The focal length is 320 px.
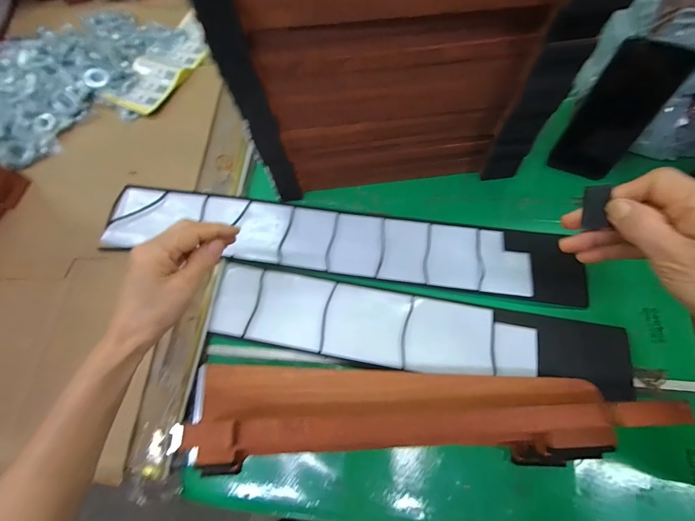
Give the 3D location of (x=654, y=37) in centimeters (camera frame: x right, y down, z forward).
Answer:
(34.3, -24.9, 36.1)

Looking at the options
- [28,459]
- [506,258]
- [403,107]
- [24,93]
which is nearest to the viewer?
[28,459]

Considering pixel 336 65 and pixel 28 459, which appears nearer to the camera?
pixel 28 459

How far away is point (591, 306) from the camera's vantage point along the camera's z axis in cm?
39.3

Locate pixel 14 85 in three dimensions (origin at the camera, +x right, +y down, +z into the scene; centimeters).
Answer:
(-54.7, -28.8, 53.1)

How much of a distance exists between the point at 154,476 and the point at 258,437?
0.733 ft

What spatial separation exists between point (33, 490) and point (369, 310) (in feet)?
1.035

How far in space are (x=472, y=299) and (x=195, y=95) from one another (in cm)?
57.2

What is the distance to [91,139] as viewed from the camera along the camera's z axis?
53.9cm

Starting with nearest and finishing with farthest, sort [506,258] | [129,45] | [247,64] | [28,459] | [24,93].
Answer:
[28,459] → [247,64] → [506,258] → [24,93] → [129,45]

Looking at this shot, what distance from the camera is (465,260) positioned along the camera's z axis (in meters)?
0.424

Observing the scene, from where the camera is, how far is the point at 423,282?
416 millimetres

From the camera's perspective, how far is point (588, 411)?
0.229 meters

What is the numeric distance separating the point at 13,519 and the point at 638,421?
0.419 m

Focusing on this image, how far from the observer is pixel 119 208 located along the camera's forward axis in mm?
474

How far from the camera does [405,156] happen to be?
1.522 feet

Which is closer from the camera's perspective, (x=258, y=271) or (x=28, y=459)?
(x=28, y=459)

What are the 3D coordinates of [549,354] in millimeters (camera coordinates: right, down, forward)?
(233, 109, 373)

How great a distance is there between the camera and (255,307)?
1.355 feet

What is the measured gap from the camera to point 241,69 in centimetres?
29.7

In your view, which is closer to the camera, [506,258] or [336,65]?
[336,65]

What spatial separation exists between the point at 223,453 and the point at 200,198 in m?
0.347

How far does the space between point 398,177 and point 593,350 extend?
334mm
